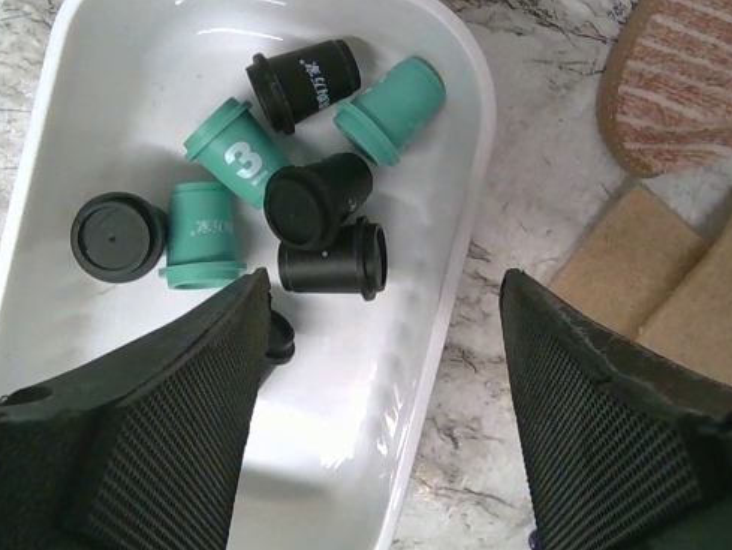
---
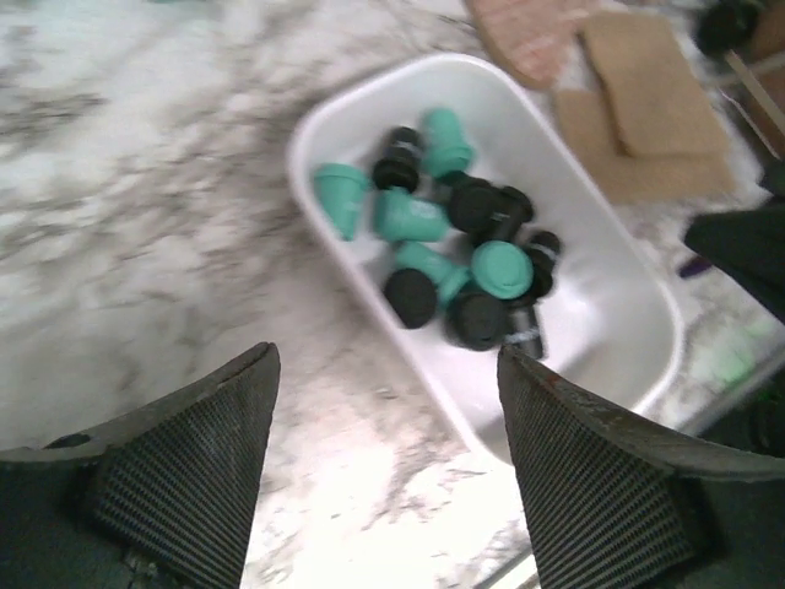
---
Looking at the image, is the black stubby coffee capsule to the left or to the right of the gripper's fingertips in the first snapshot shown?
left
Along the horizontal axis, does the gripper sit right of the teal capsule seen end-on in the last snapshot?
nope
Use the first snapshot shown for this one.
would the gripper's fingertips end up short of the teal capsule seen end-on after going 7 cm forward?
yep
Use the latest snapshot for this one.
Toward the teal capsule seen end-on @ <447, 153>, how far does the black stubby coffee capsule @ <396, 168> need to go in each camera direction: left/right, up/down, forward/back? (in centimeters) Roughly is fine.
right 3 cm, up 1 cm, forward 2 cm
